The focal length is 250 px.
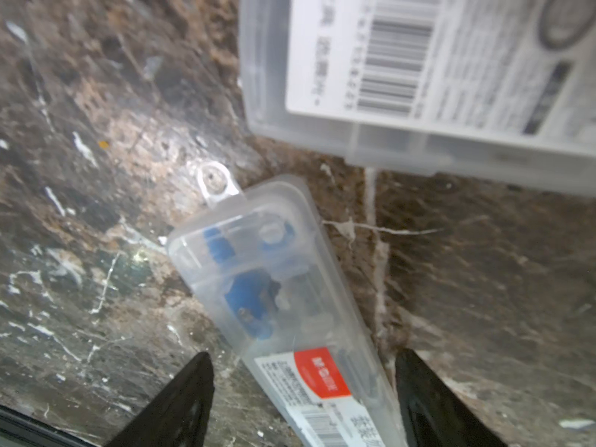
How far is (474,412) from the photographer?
0.351 ft

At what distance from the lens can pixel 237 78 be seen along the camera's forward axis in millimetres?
62

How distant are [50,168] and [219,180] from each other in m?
0.059

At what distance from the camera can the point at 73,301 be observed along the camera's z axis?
11.8 centimetres

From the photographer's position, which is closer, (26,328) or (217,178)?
(217,178)

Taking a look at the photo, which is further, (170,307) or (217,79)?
(170,307)

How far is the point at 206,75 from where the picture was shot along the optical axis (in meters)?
0.063

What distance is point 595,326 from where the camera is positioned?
0.253 feet

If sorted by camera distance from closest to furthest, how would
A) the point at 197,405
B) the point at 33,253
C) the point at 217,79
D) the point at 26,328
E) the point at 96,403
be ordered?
the point at 217,79 < the point at 197,405 < the point at 33,253 < the point at 26,328 < the point at 96,403

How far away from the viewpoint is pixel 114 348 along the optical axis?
13.1cm

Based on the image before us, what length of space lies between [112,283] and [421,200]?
122 millimetres

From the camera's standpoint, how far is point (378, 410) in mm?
106

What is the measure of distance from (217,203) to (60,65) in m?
0.052

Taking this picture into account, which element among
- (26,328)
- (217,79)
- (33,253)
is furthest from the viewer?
(26,328)

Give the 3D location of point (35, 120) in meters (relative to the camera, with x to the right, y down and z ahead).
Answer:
(-0.080, -0.029, 0.077)

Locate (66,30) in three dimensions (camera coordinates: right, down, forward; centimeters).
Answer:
(-5.8, -4.5, 6.4)

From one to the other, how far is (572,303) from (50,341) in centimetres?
23.0

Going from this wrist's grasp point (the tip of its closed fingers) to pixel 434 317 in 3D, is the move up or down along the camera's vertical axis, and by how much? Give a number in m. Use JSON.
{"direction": "up", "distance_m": 0.020}

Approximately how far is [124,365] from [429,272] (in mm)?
158

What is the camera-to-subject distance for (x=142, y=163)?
78 millimetres

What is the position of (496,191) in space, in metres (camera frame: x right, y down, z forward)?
(0.051, -0.008, 0.064)

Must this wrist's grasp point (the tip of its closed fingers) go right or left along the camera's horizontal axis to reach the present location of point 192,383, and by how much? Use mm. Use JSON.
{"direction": "left", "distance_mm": 36}

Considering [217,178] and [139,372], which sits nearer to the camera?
[217,178]

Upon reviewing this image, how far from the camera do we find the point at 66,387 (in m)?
0.162

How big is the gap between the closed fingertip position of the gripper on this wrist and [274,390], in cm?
2.2

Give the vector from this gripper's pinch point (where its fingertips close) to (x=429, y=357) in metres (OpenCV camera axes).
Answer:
(0.048, -0.002, 0.001)

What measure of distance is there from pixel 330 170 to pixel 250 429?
15.4 cm
